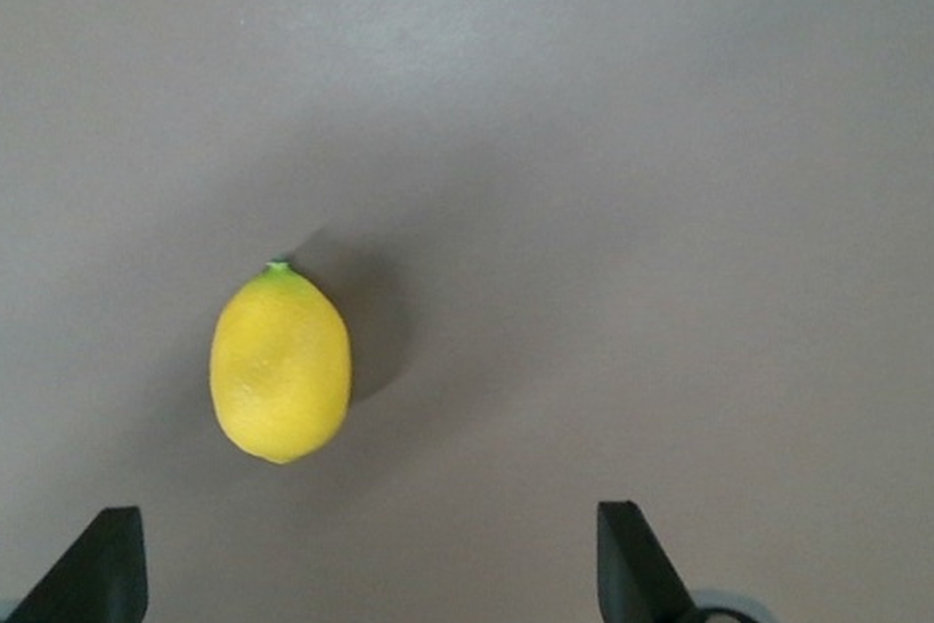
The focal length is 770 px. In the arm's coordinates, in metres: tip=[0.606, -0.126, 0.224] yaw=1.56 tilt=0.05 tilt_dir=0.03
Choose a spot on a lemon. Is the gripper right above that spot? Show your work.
Lemon: pixel (279, 367)
Spot straight below the gripper: (395, 278)
Gap right in the image ≈ -0.049 m
Gap up in the image ≈ -0.025 m
Image right, in the arm's axes = (cos(yaw), sin(yaw)) = (cos(1.56), sin(1.56)) = (0.011, 1.000)
Image up, in the arm's axes = (-sin(yaw), cos(yaw)) = (-1.000, 0.011)
Move = gap right · image right + gap up · image up = -0.049 · (0.011, 1.000) + (-0.025) · (-1.000, 0.011) = (0.024, -0.049) m
Target = tip + move = (0.606, -0.126) + (0.024, -0.049) = (0.630, -0.175) m
Length of the move = √(0.024² + (-0.049)²) = 0.055 m
Lined up (within 0.02 m)? 0.055 ≥ 0.02, so no
